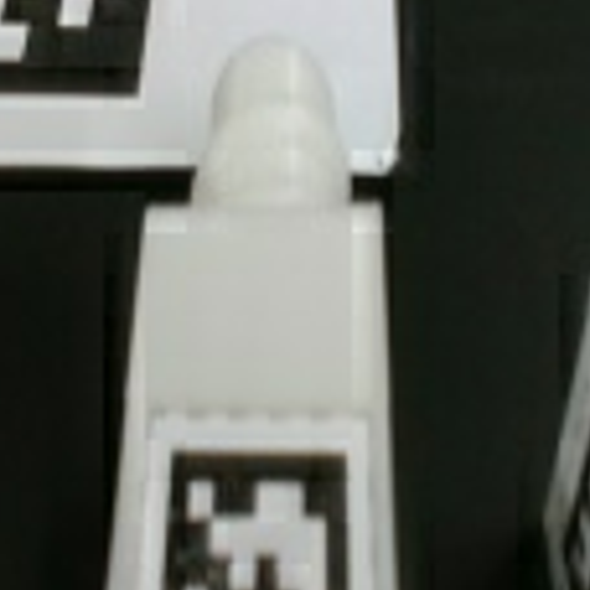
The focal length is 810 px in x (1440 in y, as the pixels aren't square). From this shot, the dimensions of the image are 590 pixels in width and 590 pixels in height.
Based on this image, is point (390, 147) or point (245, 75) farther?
point (390, 147)

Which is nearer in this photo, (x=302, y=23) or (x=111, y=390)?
(x=111, y=390)

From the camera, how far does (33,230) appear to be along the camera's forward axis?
0.14 meters

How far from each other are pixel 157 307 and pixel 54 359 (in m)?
0.04

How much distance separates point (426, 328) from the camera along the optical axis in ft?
0.44

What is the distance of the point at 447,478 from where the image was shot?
12.4 cm

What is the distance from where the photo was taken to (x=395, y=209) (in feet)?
0.48

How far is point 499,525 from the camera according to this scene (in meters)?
0.12

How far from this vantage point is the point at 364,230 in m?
0.10

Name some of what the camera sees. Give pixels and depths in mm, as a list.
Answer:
- tagged chair leg (261,504): 89 mm

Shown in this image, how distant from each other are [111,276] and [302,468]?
6.1 centimetres

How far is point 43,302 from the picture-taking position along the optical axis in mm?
139

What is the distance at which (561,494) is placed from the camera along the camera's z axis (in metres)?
0.11

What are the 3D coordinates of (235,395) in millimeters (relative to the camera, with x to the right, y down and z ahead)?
(-7, 7, 94)

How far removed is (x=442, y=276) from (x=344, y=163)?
0.03m

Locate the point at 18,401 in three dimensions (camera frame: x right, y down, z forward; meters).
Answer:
(-0.045, 0.010, 0.131)

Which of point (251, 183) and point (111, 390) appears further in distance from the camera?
point (111, 390)
